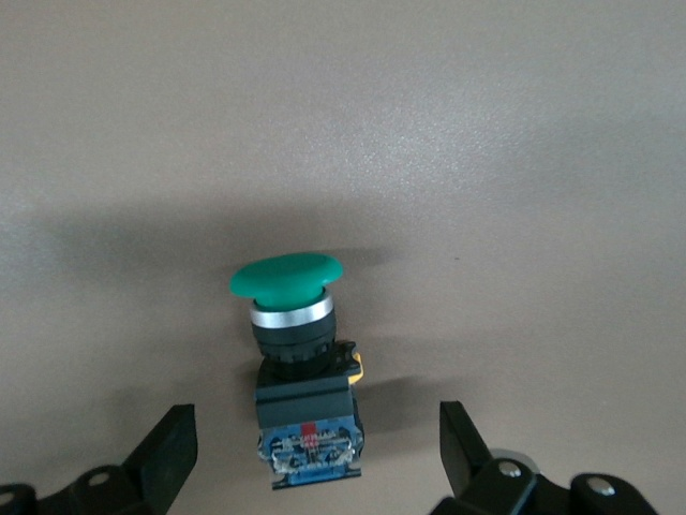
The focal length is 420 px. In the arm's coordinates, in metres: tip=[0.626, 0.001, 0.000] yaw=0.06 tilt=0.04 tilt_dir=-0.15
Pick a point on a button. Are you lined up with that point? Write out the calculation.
Button: at (301, 366)
Going straight down, the gripper lands at: (318, 410)
Gap right in the image ≈ -0.004 m
Gap up in the image ≈ 0.026 m
Image right, in the arm's axes = (cos(yaw), sin(yaw)) = (cos(0.06), sin(0.06)) = (0.998, 0.060)
Image up, in the arm's axes = (-sin(yaw), cos(yaw)) = (-0.060, 0.998)
Move = gap right × image right + gap up × image up = -0.004 × (0.998, 0.060) + 0.026 × (-0.060, 0.998) = (-0.006, 0.026) m
New position = tip + move = (0.626, 0.001) + (-0.006, 0.026) = (0.620, 0.027) m
Distance to move = √((-0.006)² + 0.026²) = 0.027 m
Lined up (within 0.02 m)? 0.027 ≥ 0.02, so no
